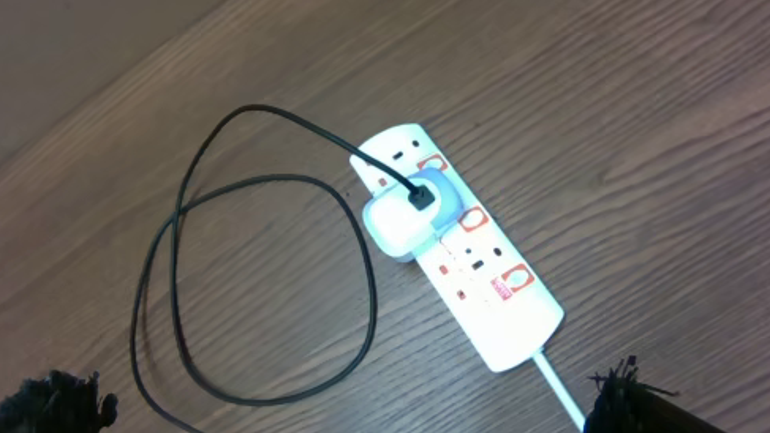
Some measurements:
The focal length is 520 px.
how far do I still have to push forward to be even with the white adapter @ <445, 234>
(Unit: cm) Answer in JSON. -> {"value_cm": 27.1}
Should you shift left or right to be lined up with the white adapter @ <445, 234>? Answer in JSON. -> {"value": "right"}
